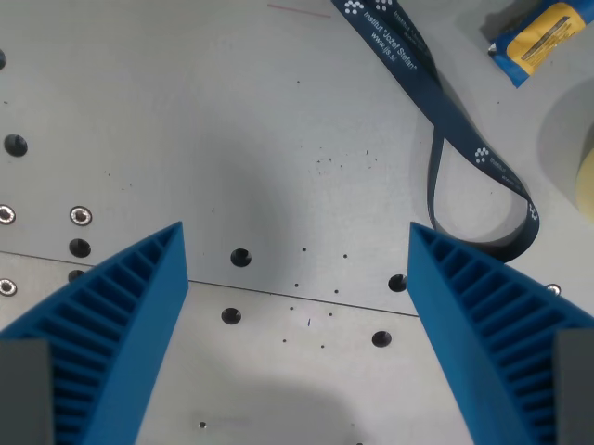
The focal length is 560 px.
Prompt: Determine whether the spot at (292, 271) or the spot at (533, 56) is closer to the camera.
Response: spot at (533, 56)

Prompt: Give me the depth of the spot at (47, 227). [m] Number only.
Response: 0.472

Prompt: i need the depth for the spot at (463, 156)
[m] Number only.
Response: 0.447

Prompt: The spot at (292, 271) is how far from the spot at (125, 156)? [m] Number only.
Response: 0.169

